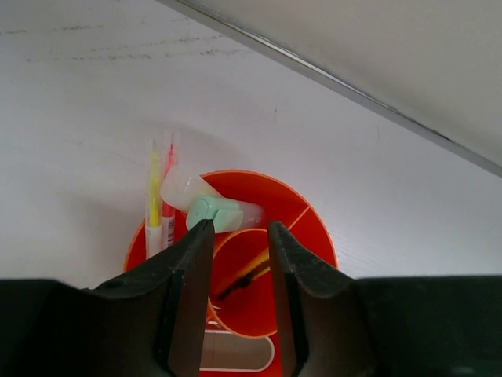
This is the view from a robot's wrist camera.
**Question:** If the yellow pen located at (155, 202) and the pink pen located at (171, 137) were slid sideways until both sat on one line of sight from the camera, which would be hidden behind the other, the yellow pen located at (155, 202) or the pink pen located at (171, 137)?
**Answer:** The pink pen

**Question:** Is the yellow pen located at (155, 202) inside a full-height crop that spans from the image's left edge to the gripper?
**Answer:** Yes

